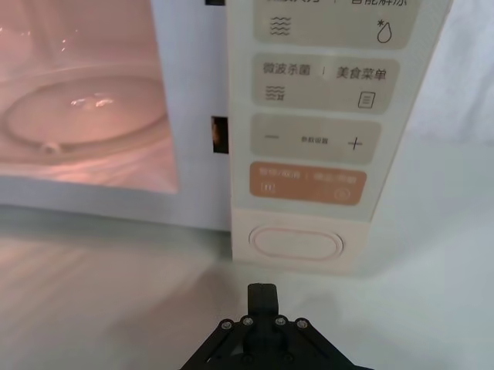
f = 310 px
Determine the distance from the orange key @ (308, 184) to the wide cream button @ (295, 243). Answer in mm. No need to be exact.
Answer: 46
Find which of the wide cream button and the orange key lies farther from the camera.
Answer: wide cream button
How long would the orange key be if I held it up to a ruler? Answer in mm. No need to be exact.
Answer: 58
